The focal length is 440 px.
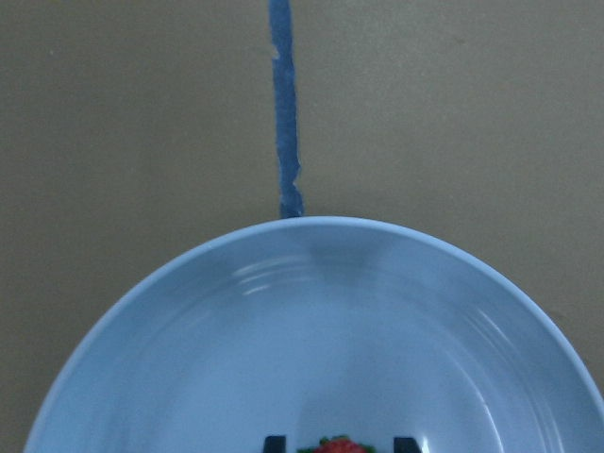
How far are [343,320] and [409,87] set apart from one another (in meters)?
0.110

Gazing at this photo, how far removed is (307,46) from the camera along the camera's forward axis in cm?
20.0

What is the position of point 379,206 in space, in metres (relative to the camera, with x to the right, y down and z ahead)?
(0.034, -0.008, 0.192)

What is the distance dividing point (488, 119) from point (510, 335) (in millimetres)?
97

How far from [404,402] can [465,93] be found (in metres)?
0.139

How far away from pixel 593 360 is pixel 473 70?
0.458 ft

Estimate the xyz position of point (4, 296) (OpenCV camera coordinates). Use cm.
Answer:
(-12.3, 3.0, 17.9)

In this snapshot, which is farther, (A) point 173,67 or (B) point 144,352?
(A) point 173,67

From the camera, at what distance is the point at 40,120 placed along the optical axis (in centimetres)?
19.0

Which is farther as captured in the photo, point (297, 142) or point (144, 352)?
point (297, 142)

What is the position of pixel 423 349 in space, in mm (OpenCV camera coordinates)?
(50, 51, 179)

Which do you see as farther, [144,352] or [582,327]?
[582,327]

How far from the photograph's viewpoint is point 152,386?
0.559ft

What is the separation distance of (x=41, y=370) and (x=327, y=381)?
11.6 cm

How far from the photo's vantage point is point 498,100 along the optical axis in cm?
20.2

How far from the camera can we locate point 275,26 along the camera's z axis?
0.656 feet

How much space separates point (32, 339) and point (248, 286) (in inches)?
3.59

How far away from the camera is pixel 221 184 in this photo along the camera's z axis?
0.190m

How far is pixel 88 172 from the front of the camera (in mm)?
188

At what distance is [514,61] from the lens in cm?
20.4

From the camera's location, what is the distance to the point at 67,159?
0.188 meters
